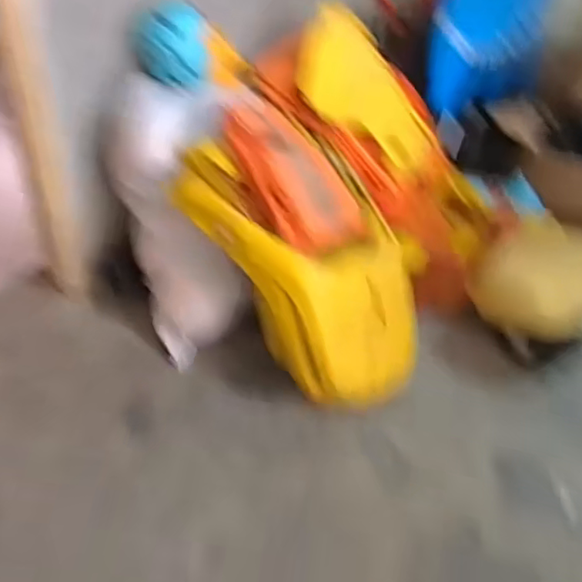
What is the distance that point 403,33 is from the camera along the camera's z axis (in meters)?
1.962

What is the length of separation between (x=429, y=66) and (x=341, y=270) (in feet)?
3.306

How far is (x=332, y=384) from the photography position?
140.8 centimetres

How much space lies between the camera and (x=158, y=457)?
1354mm

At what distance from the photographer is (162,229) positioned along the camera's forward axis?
58.65 inches

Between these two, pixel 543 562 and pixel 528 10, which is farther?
pixel 528 10

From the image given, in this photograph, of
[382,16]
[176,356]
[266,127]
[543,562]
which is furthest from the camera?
[382,16]

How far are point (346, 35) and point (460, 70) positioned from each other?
575mm

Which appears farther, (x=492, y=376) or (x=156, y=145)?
(x=492, y=376)

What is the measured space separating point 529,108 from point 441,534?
1.486 meters

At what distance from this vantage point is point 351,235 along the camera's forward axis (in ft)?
4.622

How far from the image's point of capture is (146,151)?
148.8 cm

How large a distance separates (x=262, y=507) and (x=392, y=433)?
1.214 feet

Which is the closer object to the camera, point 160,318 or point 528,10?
point 160,318

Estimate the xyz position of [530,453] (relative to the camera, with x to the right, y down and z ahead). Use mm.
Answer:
(555, 368, 1448)

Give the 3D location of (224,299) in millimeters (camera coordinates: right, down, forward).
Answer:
(-166, 13, 1475)

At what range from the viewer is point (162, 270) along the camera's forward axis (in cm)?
152.7

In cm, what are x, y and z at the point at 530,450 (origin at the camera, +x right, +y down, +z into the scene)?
(55.8, 36.3, 145.5)

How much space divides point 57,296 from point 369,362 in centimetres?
95.5

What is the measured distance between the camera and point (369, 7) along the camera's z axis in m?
1.923

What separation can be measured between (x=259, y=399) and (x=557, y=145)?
126.5 centimetres

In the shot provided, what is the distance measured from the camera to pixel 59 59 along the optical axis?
56.94 inches

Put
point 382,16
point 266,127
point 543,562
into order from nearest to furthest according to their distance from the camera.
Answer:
point 543,562 < point 266,127 < point 382,16
